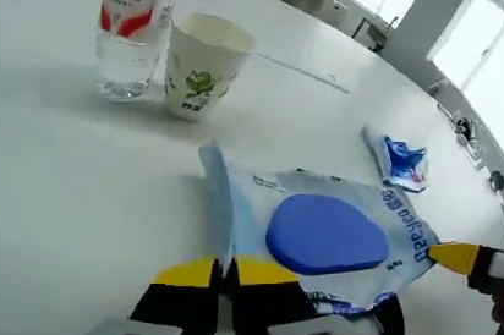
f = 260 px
(1) Farther one, the white worktop @ (9, 171) or the smaller blue packet @ (400, 160)?
A. the white worktop B. the smaller blue packet
Solution: B.
(2) Find the true width of the paper cup @ (204, 65).
A. 56 millimeters B. 111 millimeters C. 220 millimeters
Solution: A.
(3) Checking: how far is the paper cup @ (204, 65) from my camera right now?
A. 49 millimeters B. 186 millimeters C. 95 millimeters
Solution: B.
